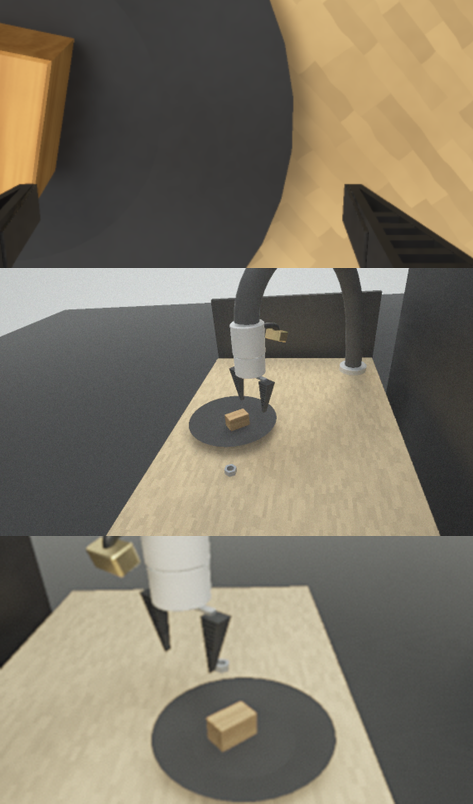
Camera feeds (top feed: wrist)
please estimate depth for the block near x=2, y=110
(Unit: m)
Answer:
0.216 m
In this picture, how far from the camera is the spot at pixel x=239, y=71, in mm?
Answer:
239 mm
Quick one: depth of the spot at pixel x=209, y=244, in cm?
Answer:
26.6 cm
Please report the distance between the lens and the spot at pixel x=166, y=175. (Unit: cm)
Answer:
26.6 cm
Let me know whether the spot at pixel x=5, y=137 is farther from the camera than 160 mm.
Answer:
yep
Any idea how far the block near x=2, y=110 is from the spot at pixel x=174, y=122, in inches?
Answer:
2.7 in
